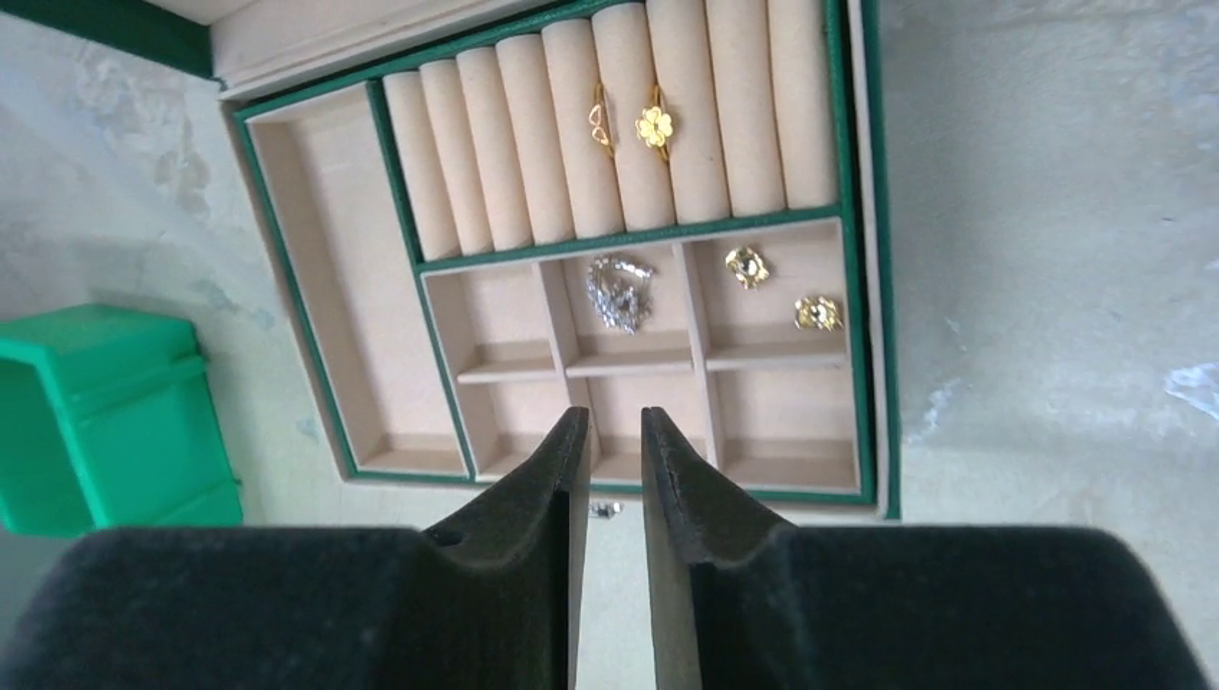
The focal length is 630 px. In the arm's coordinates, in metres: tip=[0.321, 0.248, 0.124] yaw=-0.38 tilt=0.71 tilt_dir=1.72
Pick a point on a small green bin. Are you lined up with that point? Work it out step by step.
Small green bin: at (112, 446)
Spot straight below the gripper: (684, 356)
Offset right in the picture ≈ -0.320 m
Offset up in the picture ≈ -0.088 m
Picture right, in the arm's axes = (cos(yaw), sin(yaw)) = (cos(-0.38), sin(-0.38)) = (0.929, -0.371)
Picture up, in the arm's axes = (-sin(yaw), cos(yaw)) = (0.371, 0.929)
Move = offset right * picture right + offset up * picture up = -0.320 * (0.929, -0.371) + (-0.088) * (0.371, 0.929) = (-0.330, 0.037) m
Target = tip + move = (0.321, 0.248) + (-0.330, 0.037) = (-0.009, 0.285) m
Length of the move = sqrt((-0.330)^2 + 0.037^2) = 0.332 m
Lined up (within 0.02 m)? 0.332 >= 0.02, so no
